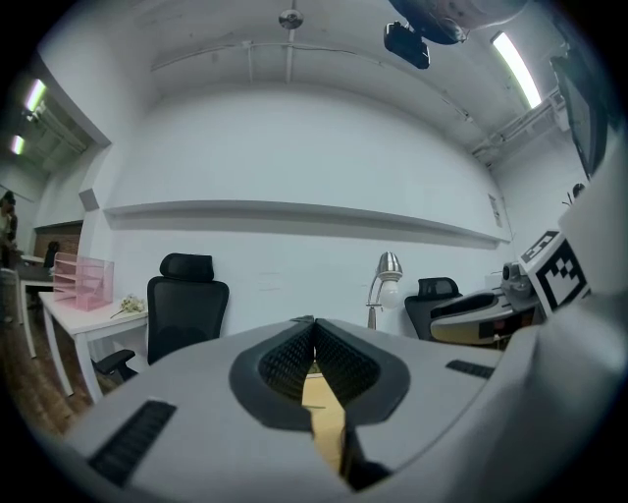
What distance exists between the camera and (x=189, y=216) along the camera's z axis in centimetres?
84.3

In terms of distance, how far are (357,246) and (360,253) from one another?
5.9 cm

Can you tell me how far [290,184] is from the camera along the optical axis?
2.786 ft

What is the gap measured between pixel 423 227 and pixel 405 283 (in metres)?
0.549

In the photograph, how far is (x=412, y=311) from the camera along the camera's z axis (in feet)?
2.773

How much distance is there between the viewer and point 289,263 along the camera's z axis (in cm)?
91.6

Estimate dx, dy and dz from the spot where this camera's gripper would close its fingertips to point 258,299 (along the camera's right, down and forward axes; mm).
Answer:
(-348, 249, 738)

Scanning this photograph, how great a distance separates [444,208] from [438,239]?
0.297 meters

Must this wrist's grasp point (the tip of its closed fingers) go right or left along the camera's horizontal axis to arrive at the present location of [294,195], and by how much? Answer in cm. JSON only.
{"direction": "left", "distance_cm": 12.3}

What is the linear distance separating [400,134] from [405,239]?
1131 millimetres

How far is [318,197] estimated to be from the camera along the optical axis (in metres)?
0.865

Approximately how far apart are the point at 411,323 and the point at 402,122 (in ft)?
6.925

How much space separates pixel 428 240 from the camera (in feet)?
3.787

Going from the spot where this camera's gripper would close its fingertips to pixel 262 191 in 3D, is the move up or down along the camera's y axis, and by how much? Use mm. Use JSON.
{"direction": "up", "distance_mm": 397}

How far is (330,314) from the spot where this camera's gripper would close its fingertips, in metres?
0.881

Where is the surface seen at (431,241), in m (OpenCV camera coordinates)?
(1.078, -0.078, 1.160)

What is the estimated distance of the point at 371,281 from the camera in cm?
99.0

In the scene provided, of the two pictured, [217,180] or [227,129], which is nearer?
[217,180]

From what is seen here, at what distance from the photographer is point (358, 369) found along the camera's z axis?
5.6 centimetres

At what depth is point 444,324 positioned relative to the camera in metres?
0.119

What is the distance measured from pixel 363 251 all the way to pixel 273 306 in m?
0.705

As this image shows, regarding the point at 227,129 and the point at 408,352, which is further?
the point at 227,129

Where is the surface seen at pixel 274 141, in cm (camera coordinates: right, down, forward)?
(-28.0, -75.5, 88.6)

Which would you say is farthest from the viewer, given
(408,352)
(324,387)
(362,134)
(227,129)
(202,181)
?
(362,134)

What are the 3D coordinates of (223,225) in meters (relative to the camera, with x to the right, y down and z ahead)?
(-0.598, -0.159, 0.878)

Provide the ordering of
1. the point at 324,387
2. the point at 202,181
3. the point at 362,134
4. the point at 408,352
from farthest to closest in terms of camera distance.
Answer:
the point at 362,134
the point at 202,181
the point at 324,387
the point at 408,352
